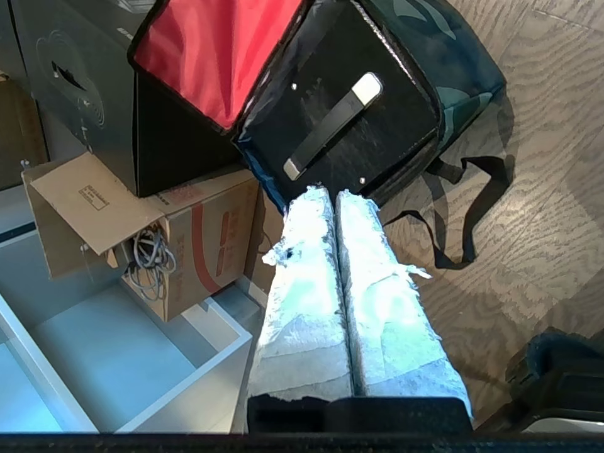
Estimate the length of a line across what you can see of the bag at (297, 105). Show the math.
Actual span ≈ 41.0 cm
Opposite edges: (180, 105), (486, 105)
Span in the image = 486 - 180 = 306 px
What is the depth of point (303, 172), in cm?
56.1
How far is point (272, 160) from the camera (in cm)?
60.0
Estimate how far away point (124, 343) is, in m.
1.21
